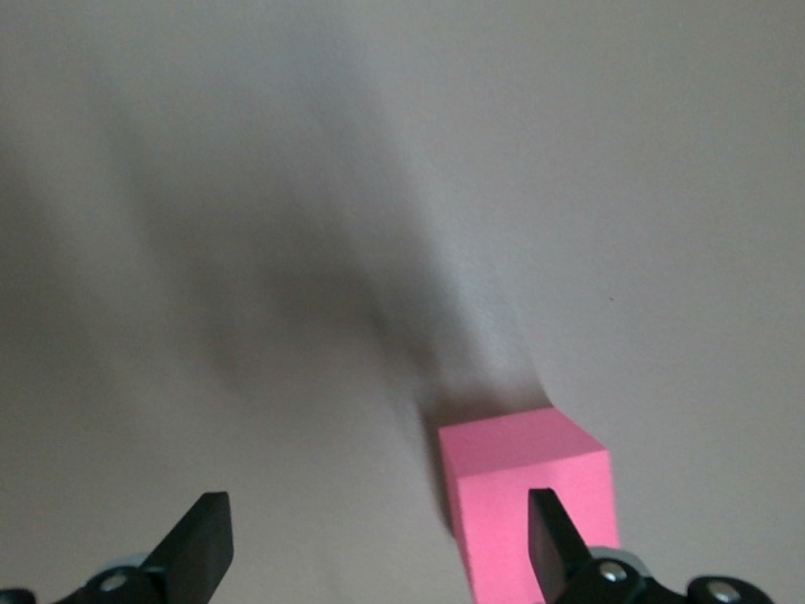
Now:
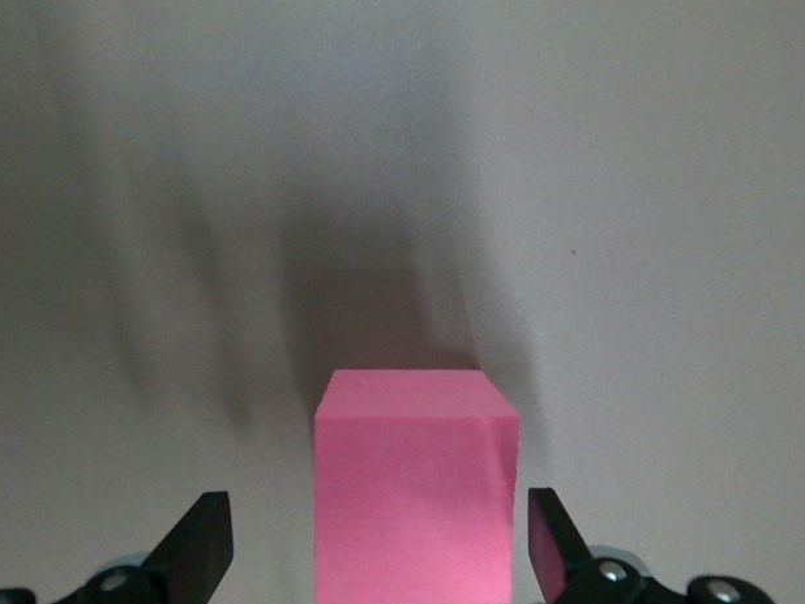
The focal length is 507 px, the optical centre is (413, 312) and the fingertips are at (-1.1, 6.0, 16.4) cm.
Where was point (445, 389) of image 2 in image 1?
[537, 433]
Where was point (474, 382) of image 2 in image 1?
[555, 421]
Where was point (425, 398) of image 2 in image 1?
[528, 445]
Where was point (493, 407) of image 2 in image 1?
[583, 444]
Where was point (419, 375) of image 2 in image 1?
[508, 421]
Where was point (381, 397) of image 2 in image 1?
[493, 450]
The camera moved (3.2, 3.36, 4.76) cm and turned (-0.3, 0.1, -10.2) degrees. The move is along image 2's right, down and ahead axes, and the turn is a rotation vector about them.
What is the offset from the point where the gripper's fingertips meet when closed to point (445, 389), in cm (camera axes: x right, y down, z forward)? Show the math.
Same point in image 1: (537, 433)
Lens distortion: small
With the camera's turn undone = (537, 433) rotated by (0.3, -0.1, 10.2) degrees = (513, 450)
Shift in x = 513 − 445 = 68 px
Pixels from centre = 513 − 413 = 100 px
Depth = (focal length × move right − pixels from centre × move ahead) / shift = (507 × 3.2 − 100 × 4.76) / 68 = (1622.4 − 476) / 68 = 1146.4 / 68 = 16.9 cm
Right of the camera = (x − centre x) × depth / focal length = (445 − 413) × 16.9 / 507 = 1.1 cm
Down from the camera = (y − centre y) × depth / focal length = (389 − 312) × 16.9 / 507 = 2.6 cm
From the fingertips = (right, down, depth) − fingertips = (1.1, 2.6, 16.9) − (-1.1, 6.0, 16.4) = (2.2, -3.4, 0.5) cm
Would the fingertips close on that exact spot? no
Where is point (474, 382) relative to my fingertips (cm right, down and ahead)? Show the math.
Same point in image 1: (555, 421)
Lens distortion: small
With the camera's turn undone = (555, 421) rotated by (0.3, -0.1, 10.2) degrees = (533, 441)
Shift in x = 533 − 474 = 59 px
Pixels from centre = 533 − 413 = 120 px
Depth = (focal length × move right − pixels from centre × move ahead) / shift = (507 × 3.2 − 120 × 4.76) / 59 = (1622.4 − 571.2) / 59 = 1051.2 / 59 = 17.8 cm
Right of the camera = (x − centre x) × depth / focal length = (474 − 413) × 17.8 / 507 = 2.1 cm
Down from the camera = (y − centre y) × depth / focal length = (382 − 312) × 17.8 / 507 = 2.5 cm
From the fingertips = (right, down, depth) − fingertips = (2.1, 2.5, 17.8) − (-1.1, 6.0, 16.4) = (3.2, -3.5, 1.4) cm
Would the fingertips close on that exact spot? no
